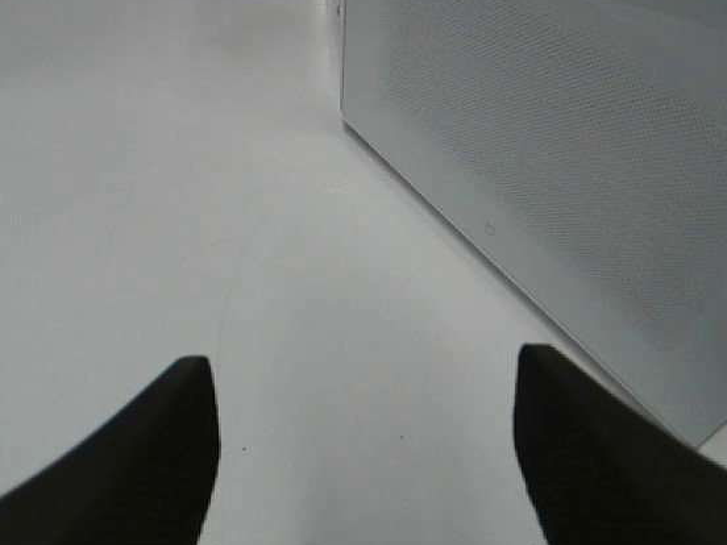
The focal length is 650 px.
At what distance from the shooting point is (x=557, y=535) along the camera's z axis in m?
0.104

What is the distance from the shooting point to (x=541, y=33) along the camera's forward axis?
29.9cm

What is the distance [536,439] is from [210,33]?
1.873 feet

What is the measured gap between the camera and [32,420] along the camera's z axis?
1.152 feet

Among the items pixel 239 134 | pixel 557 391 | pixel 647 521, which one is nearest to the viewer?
pixel 647 521

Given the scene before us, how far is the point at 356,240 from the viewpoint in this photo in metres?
0.439

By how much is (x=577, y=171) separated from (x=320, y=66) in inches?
12.39

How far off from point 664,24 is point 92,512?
0.253 m

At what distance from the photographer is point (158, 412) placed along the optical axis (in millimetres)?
96

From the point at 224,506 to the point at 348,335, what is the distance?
0.117m

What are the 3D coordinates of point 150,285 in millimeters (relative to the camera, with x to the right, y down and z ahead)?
(-134, 8, 411)

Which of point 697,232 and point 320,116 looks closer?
point 697,232

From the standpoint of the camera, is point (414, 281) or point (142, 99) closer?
point (414, 281)

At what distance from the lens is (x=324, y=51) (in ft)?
1.902

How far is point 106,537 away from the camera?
7.4cm

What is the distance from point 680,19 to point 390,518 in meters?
0.253

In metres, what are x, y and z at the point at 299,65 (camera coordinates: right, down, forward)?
(-0.056, -0.182, 0.566)

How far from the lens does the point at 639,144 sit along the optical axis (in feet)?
0.913

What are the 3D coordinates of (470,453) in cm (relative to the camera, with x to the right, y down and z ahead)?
(5.6, 9.5, 34.6)

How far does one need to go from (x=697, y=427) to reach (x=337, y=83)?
37.7 centimetres

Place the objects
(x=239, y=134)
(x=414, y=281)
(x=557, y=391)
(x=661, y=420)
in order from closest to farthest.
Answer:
(x=557, y=391), (x=661, y=420), (x=414, y=281), (x=239, y=134)

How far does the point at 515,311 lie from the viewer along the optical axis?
405 millimetres
